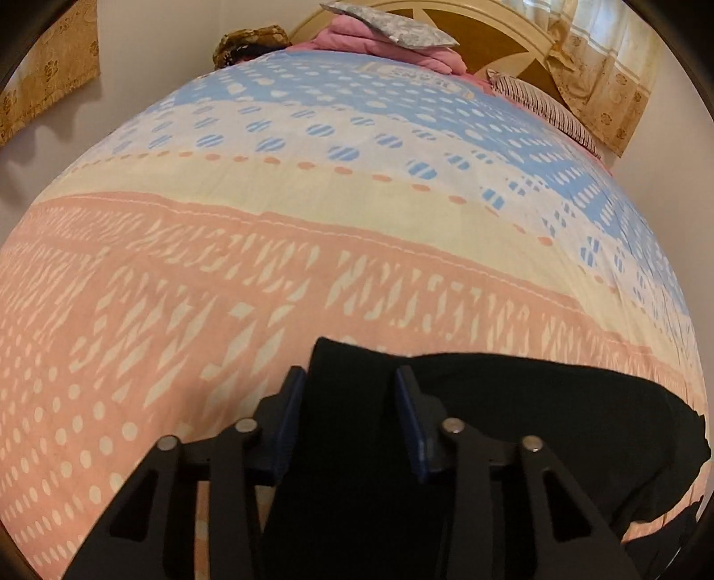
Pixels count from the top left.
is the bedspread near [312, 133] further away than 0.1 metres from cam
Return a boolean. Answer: true
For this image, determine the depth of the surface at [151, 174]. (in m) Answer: 0.181 metres
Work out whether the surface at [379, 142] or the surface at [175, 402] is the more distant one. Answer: the surface at [379, 142]
